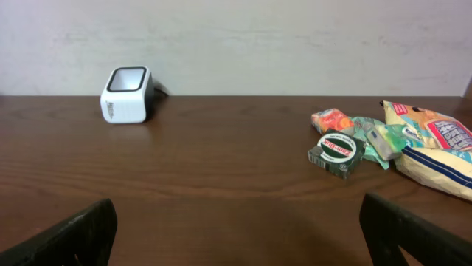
Question: Robot, how far forward along the approach axis is the snack bag located at column 330, row 118 from your fingertips? Give it in mm. A rough figure will do. Leave out the unit.
Answer: 339

Question: Given the gripper's current pointing direction, how far ahead of the fingertips is the teal packet located at column 364, row 123? Give it in mm. A rough figure will do. Leave out the unit.
Answer: 325

Question: Does the end effector have to travel left to line up with the teal packet located at column 364, row 123? Yes or no?
Answer: no

Question: Looking at the image, how far left or right of the fingertips is the snack bag located at column 330, row 118? Give it in mm. A rough figure will do.
Answer: 174 to the right

